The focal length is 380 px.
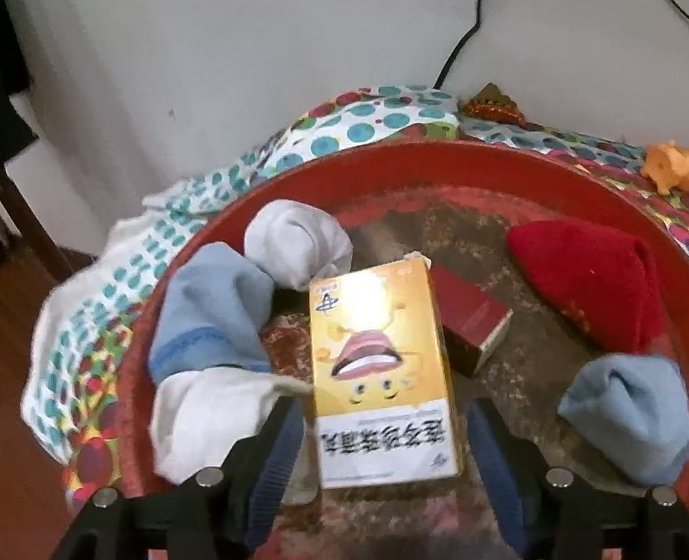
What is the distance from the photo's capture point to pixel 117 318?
1.214 ft

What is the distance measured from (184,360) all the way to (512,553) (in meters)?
0.163

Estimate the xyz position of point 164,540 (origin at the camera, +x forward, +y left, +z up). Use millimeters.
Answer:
(62, 43, -57)

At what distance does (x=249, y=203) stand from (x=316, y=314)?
0.376 feet

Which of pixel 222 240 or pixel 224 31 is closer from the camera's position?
pixel 222 240

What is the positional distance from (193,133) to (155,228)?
17.1cm

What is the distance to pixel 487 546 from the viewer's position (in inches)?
4.53

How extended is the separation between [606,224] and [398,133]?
0.187 m

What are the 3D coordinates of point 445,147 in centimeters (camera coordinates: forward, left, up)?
(25.5, -7.2, 9.9)

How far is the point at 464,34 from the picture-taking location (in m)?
0.315

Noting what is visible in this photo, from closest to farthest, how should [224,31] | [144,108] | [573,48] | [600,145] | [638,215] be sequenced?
[638,215]
[573,48]
[600,145]
[224,31]
[144,108]

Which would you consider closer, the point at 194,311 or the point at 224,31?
the point at 194,311

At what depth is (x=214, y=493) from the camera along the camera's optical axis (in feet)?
0.227

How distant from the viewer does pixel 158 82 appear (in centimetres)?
50.6

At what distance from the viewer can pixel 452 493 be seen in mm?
134

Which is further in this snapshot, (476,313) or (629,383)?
(476,313)

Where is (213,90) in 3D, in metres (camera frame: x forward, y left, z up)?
(0.488, 0.202, 0.285)

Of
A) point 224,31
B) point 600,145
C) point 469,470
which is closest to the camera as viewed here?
point 469,470

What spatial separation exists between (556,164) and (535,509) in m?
0.235

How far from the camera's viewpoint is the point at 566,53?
0.913 feet

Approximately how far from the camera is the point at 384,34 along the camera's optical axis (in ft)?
1.142

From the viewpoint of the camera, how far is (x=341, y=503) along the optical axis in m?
0.138

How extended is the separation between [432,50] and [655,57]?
0.799ft
